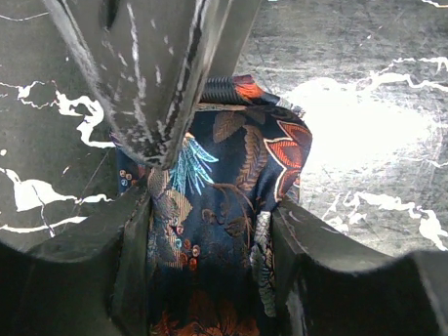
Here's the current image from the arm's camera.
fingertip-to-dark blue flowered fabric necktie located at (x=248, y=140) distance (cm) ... 4.4
